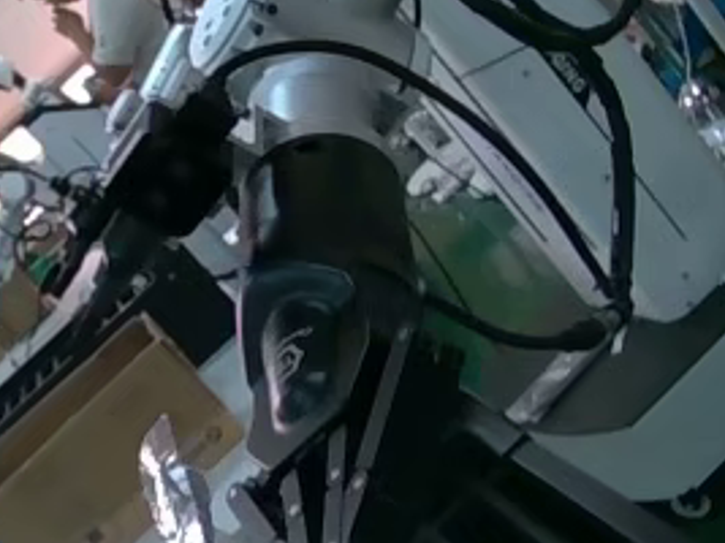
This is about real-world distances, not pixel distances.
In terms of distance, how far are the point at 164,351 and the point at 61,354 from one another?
52.8cm

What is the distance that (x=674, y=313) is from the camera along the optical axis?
68.21 inches

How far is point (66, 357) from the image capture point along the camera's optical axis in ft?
5.481

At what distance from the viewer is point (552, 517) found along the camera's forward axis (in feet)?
1.774

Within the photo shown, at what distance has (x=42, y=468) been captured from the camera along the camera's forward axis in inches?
46.92

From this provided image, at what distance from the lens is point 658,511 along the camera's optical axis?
1.681 meters

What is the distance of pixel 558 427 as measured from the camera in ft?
5.617

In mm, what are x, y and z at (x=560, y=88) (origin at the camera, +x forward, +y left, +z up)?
(1636, -283, 268)

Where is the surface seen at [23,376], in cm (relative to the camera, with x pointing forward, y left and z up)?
(172.0, 56.6, -17.5)

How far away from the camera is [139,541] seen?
122.5cm

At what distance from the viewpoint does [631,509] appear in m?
0.478

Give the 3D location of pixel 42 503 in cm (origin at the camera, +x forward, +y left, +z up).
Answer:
(119.3, 37.0, -27.0)

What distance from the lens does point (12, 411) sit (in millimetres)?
1616
